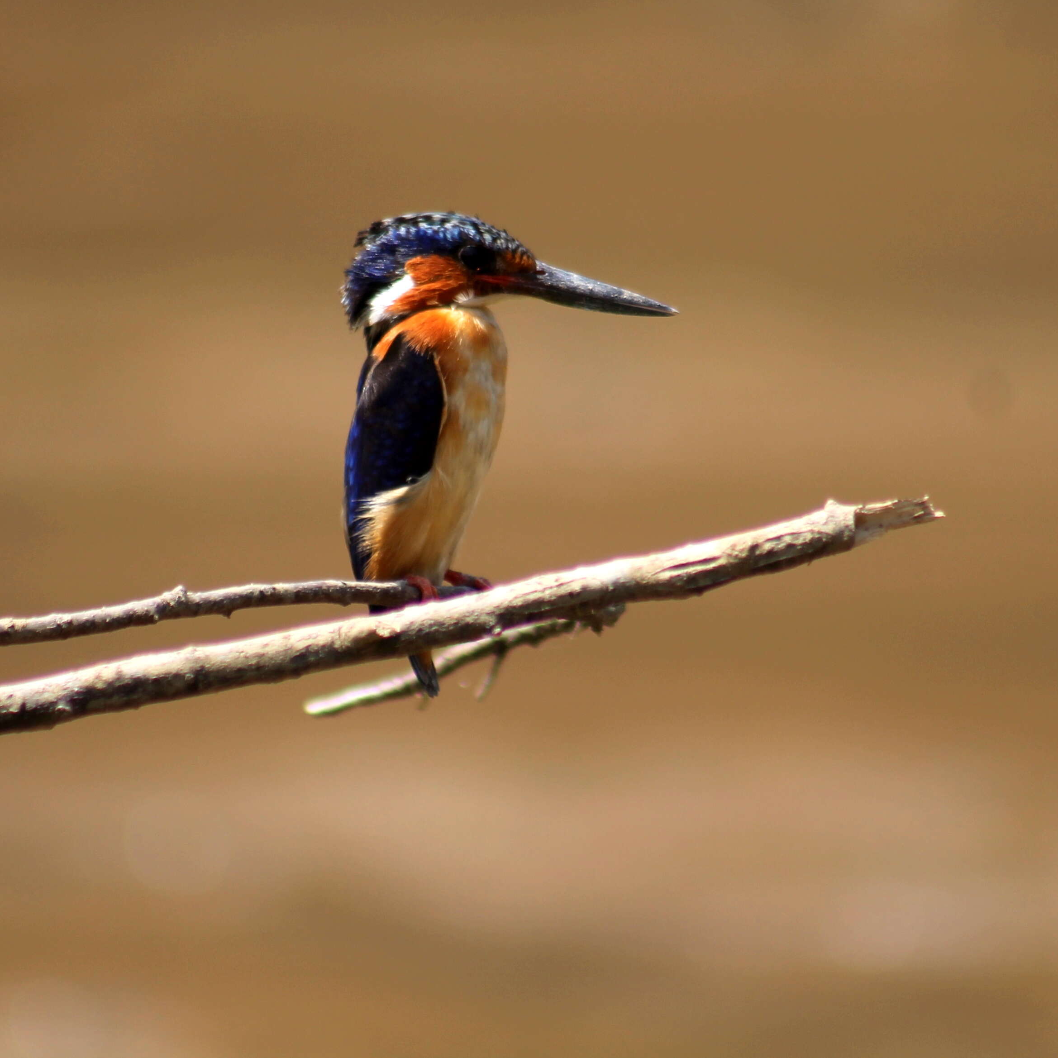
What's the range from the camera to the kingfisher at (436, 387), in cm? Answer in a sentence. The estimated depth of the kingfisher at (436, 387) from the camera is 43.8 cm.
